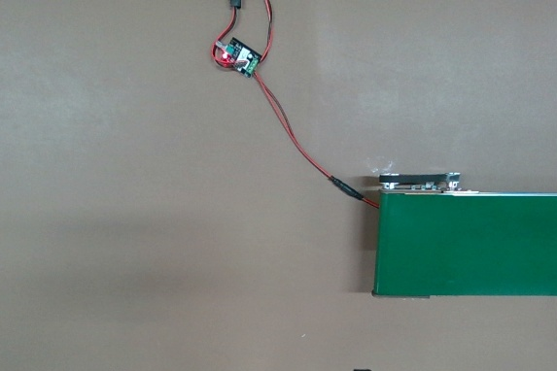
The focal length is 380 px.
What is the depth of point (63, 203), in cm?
59.5
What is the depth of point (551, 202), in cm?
51.3
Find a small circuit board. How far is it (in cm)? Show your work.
Pixel: (248, 58)
Edge pixels: (225, 47), (256, 67)
Size in the image = sqrt((256 - 225)^2 + (67 - 47)^2) = 37 px
Physical size: about 5.1 cm
Depth = focal length * physical size / size in the image = 380 * 5.1 / 37 = 52.4 cm
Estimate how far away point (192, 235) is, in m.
0.60
